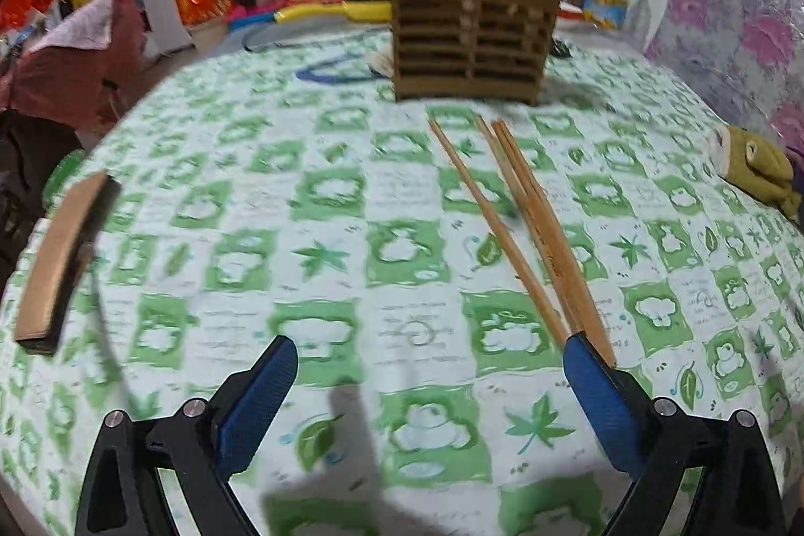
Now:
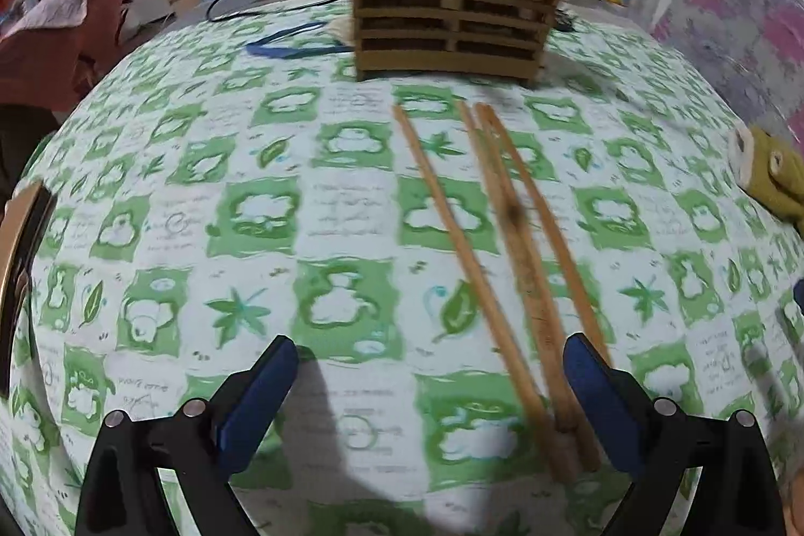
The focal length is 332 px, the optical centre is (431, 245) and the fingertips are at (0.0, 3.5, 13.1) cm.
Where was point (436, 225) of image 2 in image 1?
[468, 199]
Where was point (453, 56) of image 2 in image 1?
[470, 82]
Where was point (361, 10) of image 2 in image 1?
[399, 46]
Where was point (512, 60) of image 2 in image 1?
[517, 84]
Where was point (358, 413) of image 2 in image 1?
[419, 319]
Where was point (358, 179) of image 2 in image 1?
[408, 169]
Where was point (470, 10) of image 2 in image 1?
[482, 45]
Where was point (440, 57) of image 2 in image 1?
[460, 83]
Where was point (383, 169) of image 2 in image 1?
[426, 163]
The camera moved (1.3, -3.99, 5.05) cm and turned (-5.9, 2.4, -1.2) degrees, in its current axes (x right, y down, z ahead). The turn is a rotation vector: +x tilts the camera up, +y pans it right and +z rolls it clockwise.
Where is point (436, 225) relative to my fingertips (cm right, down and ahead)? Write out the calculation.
In image 1: (468, 199)
Lens distortion: small
Corrected for the turn = (468, 199) rotated by (5.9, -2.4, 1.2) degrees = (456, 164)
Parallax in y = 164 - 225 = -61 px
Pixels from centre = 164 - 245 = -81 px
Depth = (focal length * move down - pixels from centre * move ahead) / parallax = (332 * (-3.99) - (-81) * 5.05) / (-61) = (-1324.68 - (-409.05)) / (-61) = -915.63 / (-61) = 15.0 cm
Right of the camera = (x - centre x) * depth / focal length = (436 - 431) * 15.0 / 332 = 0.2 cm
Down from the camera = (y - centre y) * depth / focal length = (225 - 245) * 15.0 / 332 = -0.9 cm
Offset = (right, down, depth) - fingertips = (0.2, -0.9, 15.0) - (0.0, 3.5, 13.1) = (0.2, -4.4, 1.9) cm
Would the fingertips close on that exact spot? no
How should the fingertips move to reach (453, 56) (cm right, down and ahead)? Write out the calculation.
In image 1: (470, 82)
Lens distortion: too large to triangulate
Estimated depth ~ 21.0 cm
Right of the camera ~ 1.6 cm
Down from the camera ~ -13.5 cm
Offset = (right, down, depth) - fingertips = (1.6, -13.5, 21.0) - (0.0, 3.5, 13.1) = (1.6, -17.0, 7.9) cm
Would the fingertips close on that exact spot? no
